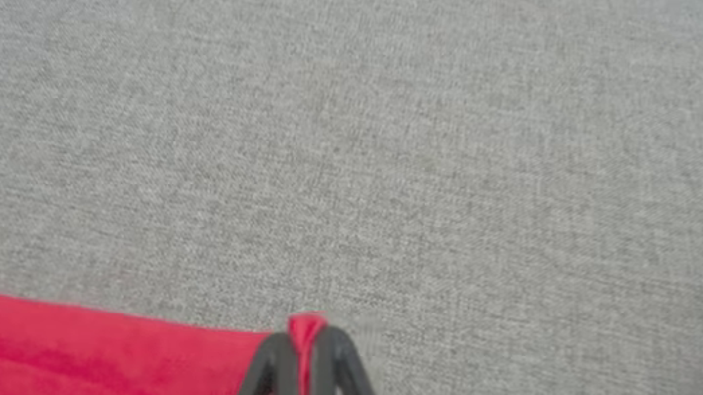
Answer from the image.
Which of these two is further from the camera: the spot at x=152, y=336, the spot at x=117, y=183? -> The spot at x=117, y=183.
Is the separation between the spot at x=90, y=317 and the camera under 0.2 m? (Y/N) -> Y.
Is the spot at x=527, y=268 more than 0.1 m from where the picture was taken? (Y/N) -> Y.
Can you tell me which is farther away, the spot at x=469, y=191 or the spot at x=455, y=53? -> The spot at x=455, y=53.
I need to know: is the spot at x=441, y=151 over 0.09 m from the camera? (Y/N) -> Y.
